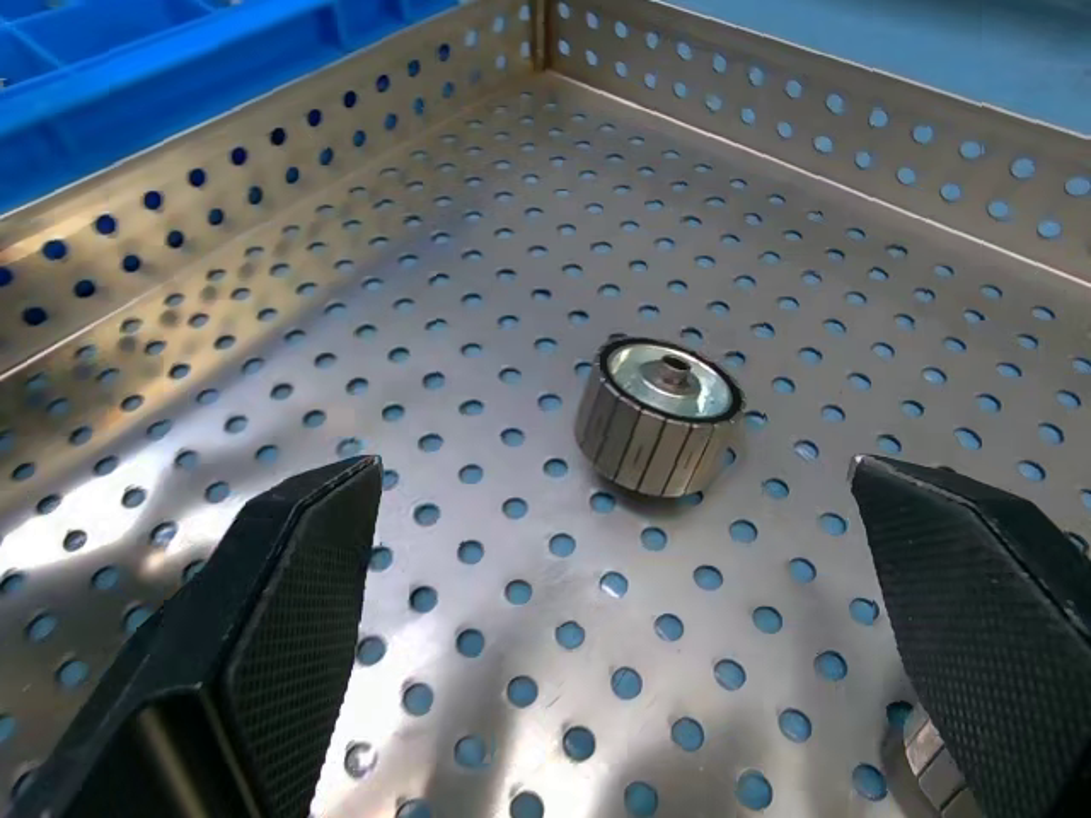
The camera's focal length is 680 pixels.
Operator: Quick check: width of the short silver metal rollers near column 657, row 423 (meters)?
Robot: 0.036
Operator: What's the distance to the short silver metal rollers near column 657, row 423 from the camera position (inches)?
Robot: 6.0
